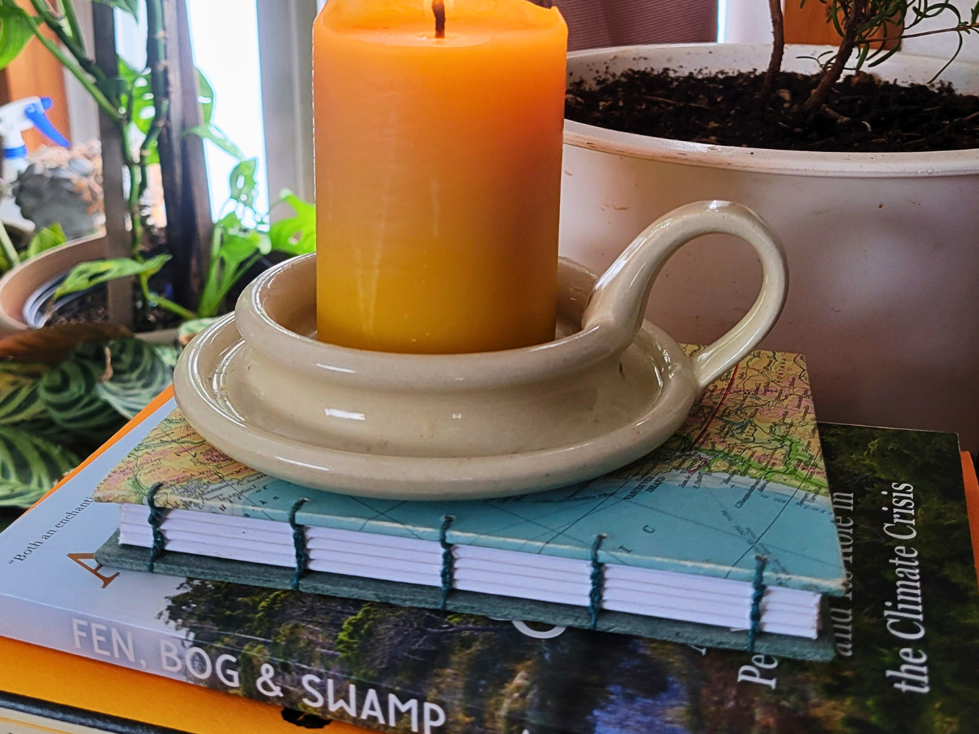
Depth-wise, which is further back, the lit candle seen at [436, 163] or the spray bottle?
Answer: The spray bottle
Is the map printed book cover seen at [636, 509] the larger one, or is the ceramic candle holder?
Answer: The map printed book cover
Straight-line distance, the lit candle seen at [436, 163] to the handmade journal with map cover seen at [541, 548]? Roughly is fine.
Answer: About 9 cm
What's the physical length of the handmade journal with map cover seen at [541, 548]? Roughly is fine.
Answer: About 17 cm
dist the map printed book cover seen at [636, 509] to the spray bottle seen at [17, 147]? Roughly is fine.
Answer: About 95 cm
